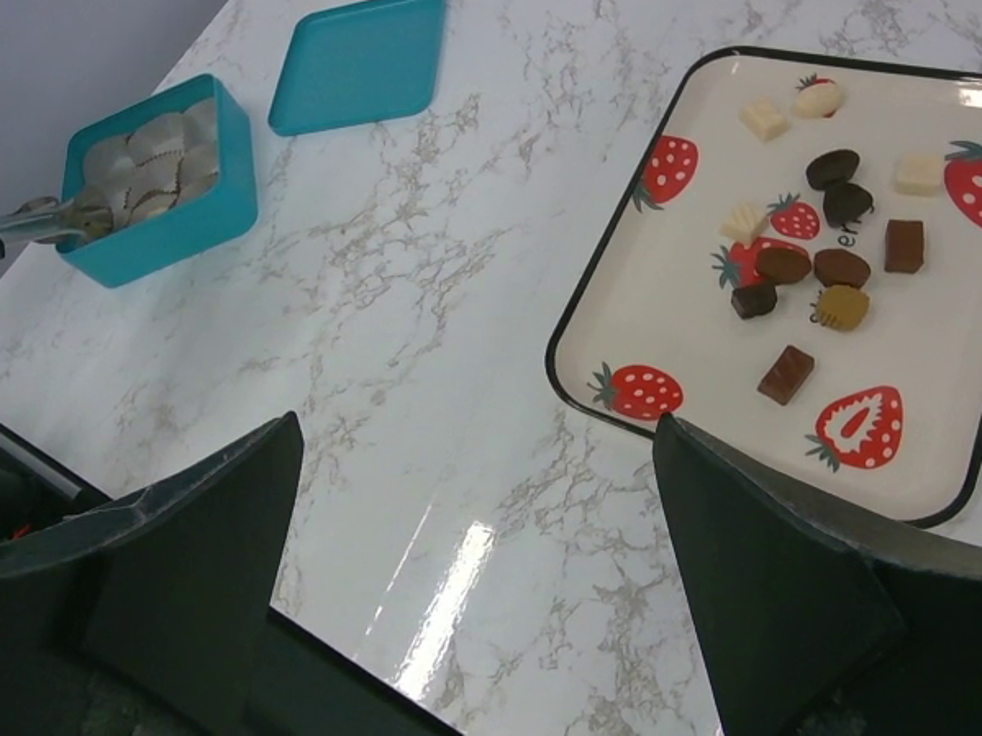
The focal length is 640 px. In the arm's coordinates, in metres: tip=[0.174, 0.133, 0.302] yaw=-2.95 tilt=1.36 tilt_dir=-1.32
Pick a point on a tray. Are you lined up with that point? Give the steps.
Tray: at (887, 425)
Going straight down, the gripper lands at: (608, 589)
Gap right in the image: about 0.181 m
Gap up in the image: about 0.086 m
Image right, in the arm's axes = (cos(yaw), sin(yaw)) = (cos(-2.95), sin(-2.95)) = (-0.982, -0.190)
Image up, in the arm's axes = (-sin(yaw), cos(yaw)) = (0.190, -0.982)
Move = gap right * image right + gap up * image up = 0.181 * (-0.982, -0.190) + 0.086 * (0.190, -0.982) = (-0.161, -0.119) m
New position = tip + move = (0.174, 0.133) + (-0.161, -0.119) = (0.013, 0.014) m
Length of the move = sqrt((-0.161)^2 + (-0.119)^2) = 0.200 m
Lined up (within 0.02 m)? 0.200 >= 0.02, so no
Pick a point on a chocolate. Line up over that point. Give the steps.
Chocolate: at (792, 366)
Going straight down, the gripper lands at: (608, 589)
Gap right in the image: about 0.133 m
Gap up in the image: about 0.127 m
Image right, in the arm's axes = (cos(yaw), sin(yaw)) = (cos(-2.95), sin(-2.95)) = (-0.982, -0.190)
Image up, in the arm's axes = (-sin(yaw), cos(yaw)) = (0.190, -0.982)
Move = gap right * image right + gap up * image up = 0.133 * (-0.982, -0.190) + 0.127 * (0.190, -0.982) = (-0.106, -0.150) m
New position = tip + move = (0.174, 0.133) + (-0.106, -0.150) = (0.068, -0.017) m
Length of the move = sqrt((-0.106)^2 + (-0.150)^2) = 0.184 m
Already lined up (within 0.02 m)? 0.184 >= 0.02, so no
